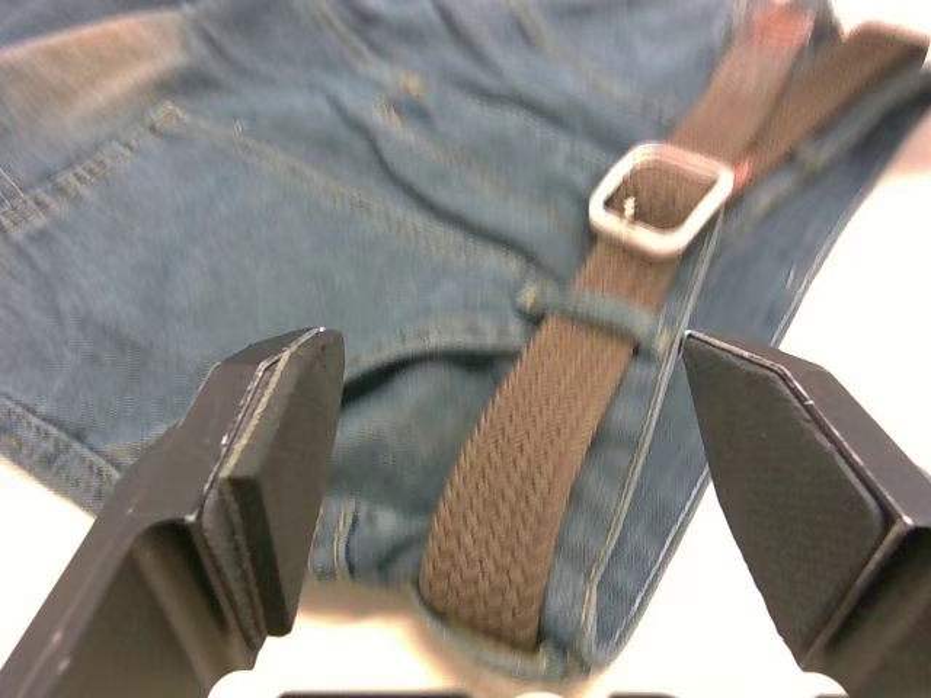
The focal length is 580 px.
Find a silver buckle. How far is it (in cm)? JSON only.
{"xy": [661, 243], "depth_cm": 21.3}
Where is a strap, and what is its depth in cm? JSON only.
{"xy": [489, 548], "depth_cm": 16.2}
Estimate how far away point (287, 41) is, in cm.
30.6
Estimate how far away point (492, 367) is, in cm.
19.8
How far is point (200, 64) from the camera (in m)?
0.291
